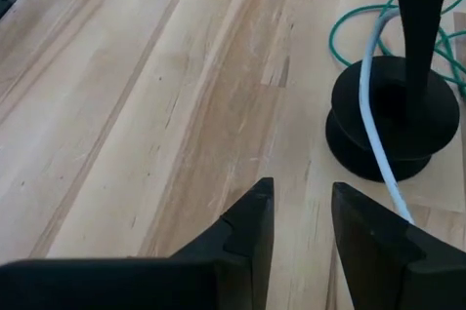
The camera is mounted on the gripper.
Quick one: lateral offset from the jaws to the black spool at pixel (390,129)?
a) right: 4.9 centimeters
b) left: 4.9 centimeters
a) right: 4.9 centimeters
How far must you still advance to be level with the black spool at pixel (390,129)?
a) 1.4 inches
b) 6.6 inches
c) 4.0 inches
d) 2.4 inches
d) 2.4 inches
